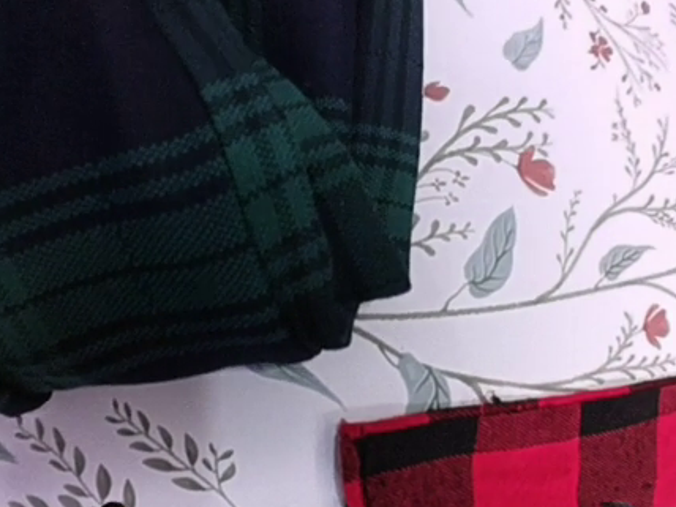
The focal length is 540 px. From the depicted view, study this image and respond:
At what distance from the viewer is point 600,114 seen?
0.184 meters

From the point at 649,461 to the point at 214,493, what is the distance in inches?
5.79

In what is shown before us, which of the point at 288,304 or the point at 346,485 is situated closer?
the point at 288,304

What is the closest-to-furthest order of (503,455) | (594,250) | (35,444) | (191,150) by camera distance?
(191,150) < (35,444) < (503,455) < (594,250)

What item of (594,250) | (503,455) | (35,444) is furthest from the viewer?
(594,250)

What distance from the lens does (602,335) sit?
165mm

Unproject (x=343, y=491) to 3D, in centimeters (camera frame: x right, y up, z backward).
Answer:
(0.1, -6.2, -13.1)

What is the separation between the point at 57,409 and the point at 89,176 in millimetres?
70

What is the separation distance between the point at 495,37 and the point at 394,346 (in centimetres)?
11.4

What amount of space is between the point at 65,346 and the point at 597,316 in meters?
0.157

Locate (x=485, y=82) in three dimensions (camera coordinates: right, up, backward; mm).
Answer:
(49, 57, -170)

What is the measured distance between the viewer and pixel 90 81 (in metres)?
0.081

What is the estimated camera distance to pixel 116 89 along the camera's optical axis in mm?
81

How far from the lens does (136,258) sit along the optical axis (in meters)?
0.084

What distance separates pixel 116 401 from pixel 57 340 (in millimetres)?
43

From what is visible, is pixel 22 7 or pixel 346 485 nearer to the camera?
pixel 22 7

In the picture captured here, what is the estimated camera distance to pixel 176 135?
0.081 metres

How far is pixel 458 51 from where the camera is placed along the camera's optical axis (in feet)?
0.555

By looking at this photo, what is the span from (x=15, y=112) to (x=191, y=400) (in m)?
0.079

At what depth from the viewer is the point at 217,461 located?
12.6cm

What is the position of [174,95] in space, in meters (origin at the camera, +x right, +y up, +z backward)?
(-0.027, 0.026, -0.083)

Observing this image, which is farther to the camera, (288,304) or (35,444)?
(35,444)

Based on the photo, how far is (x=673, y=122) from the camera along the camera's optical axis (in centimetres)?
19.7
